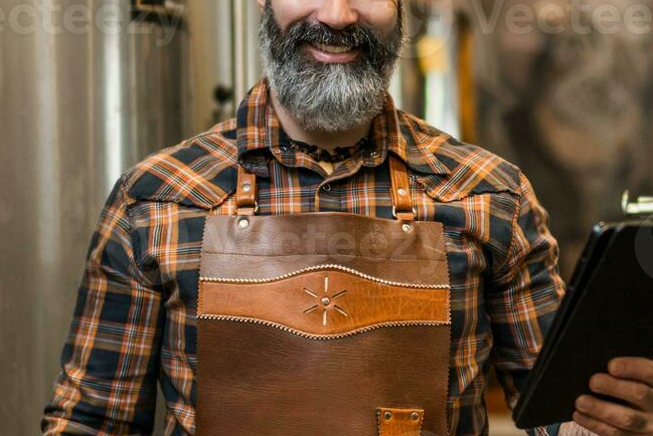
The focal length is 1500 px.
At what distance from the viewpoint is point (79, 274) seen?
203cm

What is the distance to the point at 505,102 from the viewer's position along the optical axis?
4077 mm

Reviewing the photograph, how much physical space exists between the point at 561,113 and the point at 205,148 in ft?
8.24

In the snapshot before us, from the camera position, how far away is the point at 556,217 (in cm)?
406

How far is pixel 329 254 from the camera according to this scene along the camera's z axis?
155cm

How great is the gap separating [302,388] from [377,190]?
0.79ft

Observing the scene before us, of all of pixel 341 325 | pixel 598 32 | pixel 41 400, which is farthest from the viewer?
pixel 598 32

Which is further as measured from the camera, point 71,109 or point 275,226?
point 71,109

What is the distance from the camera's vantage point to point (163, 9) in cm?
220

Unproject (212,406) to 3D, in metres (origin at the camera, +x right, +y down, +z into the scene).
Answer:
(-0.12, 0.19, 1.56)

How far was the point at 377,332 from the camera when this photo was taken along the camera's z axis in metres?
1.54

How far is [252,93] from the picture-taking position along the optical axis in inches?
65.5

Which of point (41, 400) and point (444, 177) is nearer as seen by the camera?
point (444, 177)

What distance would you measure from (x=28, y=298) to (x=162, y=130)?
35 cm

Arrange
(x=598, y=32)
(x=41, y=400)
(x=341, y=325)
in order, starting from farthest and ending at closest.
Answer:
(x=598, y=32) → (x=41, y=400) → (x=341, y=325)

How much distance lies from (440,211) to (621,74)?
2.52 metres

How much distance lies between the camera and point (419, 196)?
1.64 metres

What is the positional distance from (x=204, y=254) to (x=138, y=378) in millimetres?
161

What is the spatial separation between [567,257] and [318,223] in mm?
2634

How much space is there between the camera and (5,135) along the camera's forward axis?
1.98m

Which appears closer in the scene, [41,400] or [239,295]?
[239,295]

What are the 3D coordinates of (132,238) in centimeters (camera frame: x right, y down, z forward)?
(-20, 2, 161)

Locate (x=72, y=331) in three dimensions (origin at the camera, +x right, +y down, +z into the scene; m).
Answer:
(-0.27, 0.12, 1.64)
